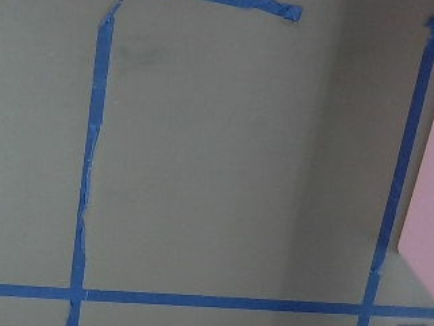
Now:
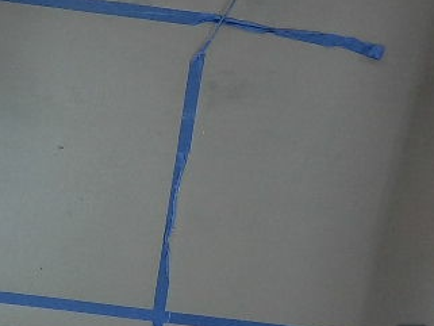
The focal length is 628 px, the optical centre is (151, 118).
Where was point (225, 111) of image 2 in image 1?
[137, 79]
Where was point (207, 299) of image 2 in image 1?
[126, 274]
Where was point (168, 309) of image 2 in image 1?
[85, 286]
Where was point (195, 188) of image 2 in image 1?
[109, 161]
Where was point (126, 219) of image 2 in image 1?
[36, 197]
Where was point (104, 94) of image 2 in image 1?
[6, 63]
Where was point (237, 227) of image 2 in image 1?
[154, 200]
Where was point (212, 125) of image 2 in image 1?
[125, 94]
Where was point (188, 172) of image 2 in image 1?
[101, 144]
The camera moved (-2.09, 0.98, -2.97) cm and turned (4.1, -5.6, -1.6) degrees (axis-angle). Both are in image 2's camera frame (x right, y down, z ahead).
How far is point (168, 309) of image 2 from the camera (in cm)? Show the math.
Same point in image 1: (85, 286)
Lens distortion: small
With the camera's turn undone = (85, 286) rotated by (-4.1, 5.6, 1.6) degrees = (141, 333)
Shift in x = 141 - 168 = -27 px
Pixels from centre = 141 - 151 = -10 px
Depth = (focal length * move right - pixels from centre * move ahead) / shift = (628 * (-2.09) - (-10) * (-2.97)) / (-27) = (-1312.52 - 29.7) / (-27) = -1342.22 / (-27) = 49.7 cm
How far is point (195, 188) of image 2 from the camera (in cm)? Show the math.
Same point in image 1: (109, 161)
Lens distortion: small
With the camera's turn undone = (109, 161) rotated by (-4.1, 5.6, 1.6) degrees = (169, 206)
Shift in x = 169 - 195 = -26 px
Pixels from centre = 169 - 151 = 18 px
Depth = (focal length * move right - pixels from centre * move ahead) / shift = (628 * (-2.09) - 18 * (-2.97)) / (-26) = (-1312.52 - (-53.46)) / (-26) = -1259.06 / (-26) = 48.4 cm
